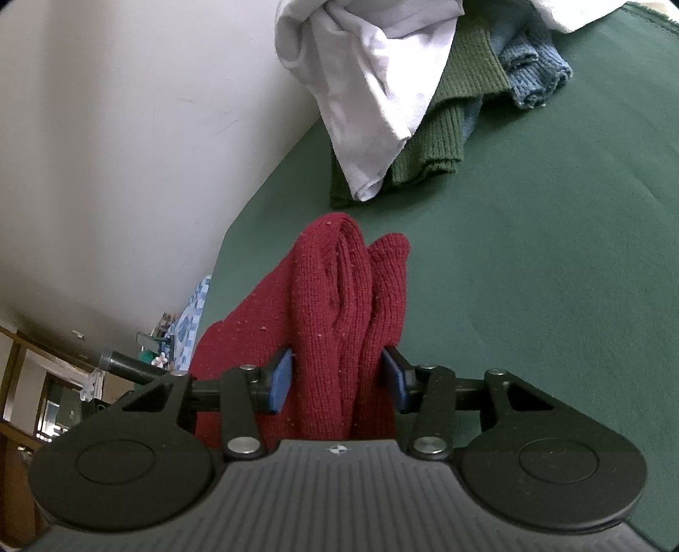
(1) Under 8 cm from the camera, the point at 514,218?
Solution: No.
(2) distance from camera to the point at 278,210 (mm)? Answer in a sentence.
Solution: The depth of the point at 278,210 is 459 mm.
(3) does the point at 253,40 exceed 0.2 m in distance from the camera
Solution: Yes.
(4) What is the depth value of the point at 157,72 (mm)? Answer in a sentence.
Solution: The camera is separated from the point at 157,72 by 430 mm.
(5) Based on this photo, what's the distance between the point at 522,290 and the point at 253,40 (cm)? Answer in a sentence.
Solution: The straight-line distance between the point at 522,290 and the point at 253,40 is 54.5 cm.
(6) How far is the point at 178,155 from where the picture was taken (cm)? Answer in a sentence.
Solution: The point at 178,155 lies at roughly 58.7 cm from the camera.
